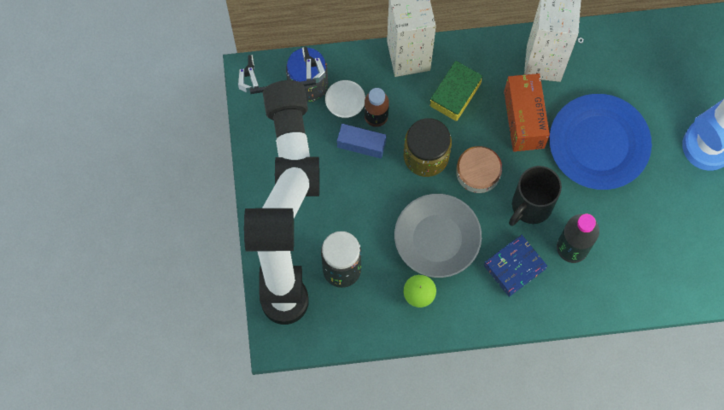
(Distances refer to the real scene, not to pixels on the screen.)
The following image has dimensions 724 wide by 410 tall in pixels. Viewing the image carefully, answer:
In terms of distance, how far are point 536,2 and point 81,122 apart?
3.971 feet

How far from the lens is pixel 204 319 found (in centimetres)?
331.4

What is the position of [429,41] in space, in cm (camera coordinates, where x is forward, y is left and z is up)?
(247.6, -12.6, 30.3)

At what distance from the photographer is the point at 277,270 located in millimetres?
2168

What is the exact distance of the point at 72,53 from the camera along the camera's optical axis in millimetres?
3527

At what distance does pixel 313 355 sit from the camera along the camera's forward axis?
244.3 centimetres

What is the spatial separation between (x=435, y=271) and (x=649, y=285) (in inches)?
15.66

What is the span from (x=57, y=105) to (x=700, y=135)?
174.9 centimetres

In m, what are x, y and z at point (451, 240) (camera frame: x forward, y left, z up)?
(2.505, -0.167, -0.066)

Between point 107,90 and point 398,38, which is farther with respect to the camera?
point 107,90

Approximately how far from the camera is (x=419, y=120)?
8.115 feet

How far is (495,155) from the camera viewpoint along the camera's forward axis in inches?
99.28

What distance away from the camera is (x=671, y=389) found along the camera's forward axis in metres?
3.264

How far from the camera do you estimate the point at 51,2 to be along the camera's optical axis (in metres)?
3.570

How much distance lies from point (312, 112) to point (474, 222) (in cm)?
38.2

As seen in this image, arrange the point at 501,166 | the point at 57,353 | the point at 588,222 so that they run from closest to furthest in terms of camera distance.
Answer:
the point at 588,222
the point at 501,166
the point at 57,353

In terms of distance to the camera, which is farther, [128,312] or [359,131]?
[128,312]
